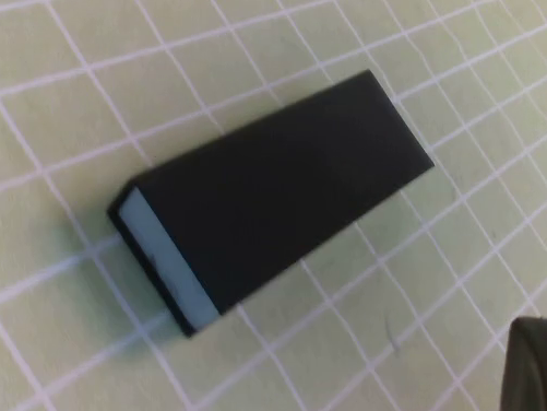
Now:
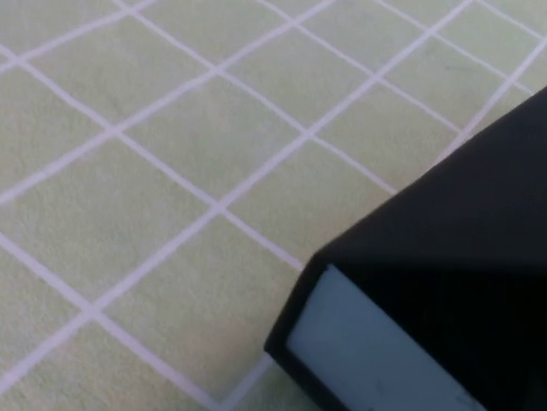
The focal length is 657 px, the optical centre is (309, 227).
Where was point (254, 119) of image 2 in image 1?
[148, 42]
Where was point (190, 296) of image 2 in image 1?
[62, 131]
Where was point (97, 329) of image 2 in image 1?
[4, 128]
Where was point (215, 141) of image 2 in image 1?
[116, 47]
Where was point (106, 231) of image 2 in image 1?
[28, 77]
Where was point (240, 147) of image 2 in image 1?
[130, 56]
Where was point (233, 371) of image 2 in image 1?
[69, 176]
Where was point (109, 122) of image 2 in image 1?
[54, 11]
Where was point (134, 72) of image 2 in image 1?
out of view
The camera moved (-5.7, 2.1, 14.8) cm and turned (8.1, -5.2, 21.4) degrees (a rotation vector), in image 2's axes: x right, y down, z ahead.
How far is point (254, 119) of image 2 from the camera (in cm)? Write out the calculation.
Same point in image 1: (148, 42)
Lens distortion: small
With the camera's turn undone = (148, 42) rotated by (-8.1, 5.2, -21.4) degrees = (175, 197)
Parallax in x = 175 − 254 = -79 px
Pixels from centre = 175 − 309 = -134 px
Depth = (focal length × move right − pixels from centre × move ahead) ÷ parallax = (657 × (-5.7) − (-134) × 14.8) ÷ (-79) = (-3744.9 − (-1983.2)) ÷ (-79) = -1761.7 ÷ (-79) = 22.3 cm
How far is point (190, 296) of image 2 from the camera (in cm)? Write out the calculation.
Same point in image 1: (62, 131)
Lens distortion: small
With the camera's turn undone = (62, 131) rotated by (-8.1, 5.2, -21.4) degrees = (127, 307)
Parallax in x = 127 − 190 = -63 px
Pixels from centre = 127 − 309 = -182 px
Depth = (focal length × move right − pixels from centre × move ahead) ÷ parallax = (657 × (-5.7) − (-182) × 14.8) ÷ (-63) = (-3744.9 − (-2693.6)) ÷ (-63) = -1051.3 ÷ (-63) = 16.7 cm
